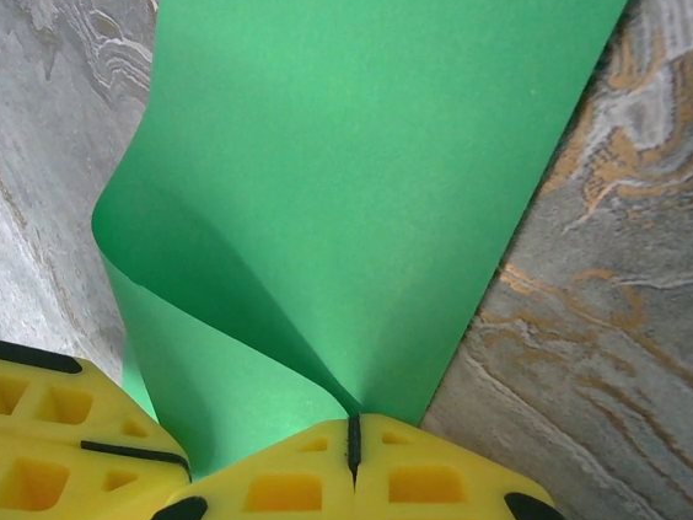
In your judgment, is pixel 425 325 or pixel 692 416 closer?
pixel 692 416

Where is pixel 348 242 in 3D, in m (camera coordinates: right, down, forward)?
(0.000, -0.003, 0.088)

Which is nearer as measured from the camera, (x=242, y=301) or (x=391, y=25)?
(x=391, y=25)

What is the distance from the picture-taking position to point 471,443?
0.081 metres

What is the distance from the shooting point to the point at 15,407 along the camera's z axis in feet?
0.349

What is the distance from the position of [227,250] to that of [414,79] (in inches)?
2.31

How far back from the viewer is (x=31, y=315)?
0.692 feet

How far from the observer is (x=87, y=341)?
0.177m

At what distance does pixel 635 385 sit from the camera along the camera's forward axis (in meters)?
0.063

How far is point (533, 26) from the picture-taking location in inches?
2.45

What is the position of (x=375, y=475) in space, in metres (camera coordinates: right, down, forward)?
(0.004, 0.031, 0.069)

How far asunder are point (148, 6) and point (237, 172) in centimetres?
4.9

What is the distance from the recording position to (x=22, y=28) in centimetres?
15.8

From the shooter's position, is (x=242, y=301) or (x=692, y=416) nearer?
(x=692, y=416)

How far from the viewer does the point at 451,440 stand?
0.084 m

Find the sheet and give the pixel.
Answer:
(371,149)

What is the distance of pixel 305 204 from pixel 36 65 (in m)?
0.126

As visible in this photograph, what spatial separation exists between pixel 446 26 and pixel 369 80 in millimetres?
15
